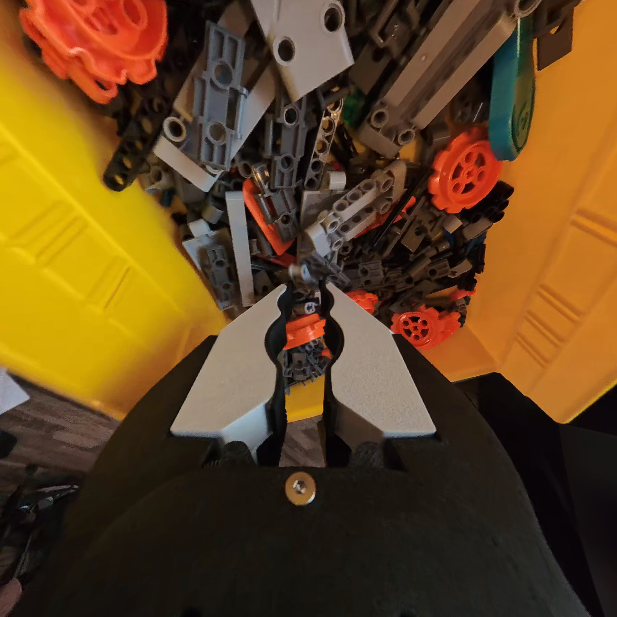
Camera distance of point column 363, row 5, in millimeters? roughly 87 millimeters
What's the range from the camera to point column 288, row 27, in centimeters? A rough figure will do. roughly 8 centimeters
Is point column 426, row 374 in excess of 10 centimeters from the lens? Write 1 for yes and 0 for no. 0
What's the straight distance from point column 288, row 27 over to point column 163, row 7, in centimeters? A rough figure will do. roughly 4 centimeters
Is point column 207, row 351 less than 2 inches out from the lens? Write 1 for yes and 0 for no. 0
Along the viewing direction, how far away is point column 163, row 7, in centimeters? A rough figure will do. roughly 7 centimeters
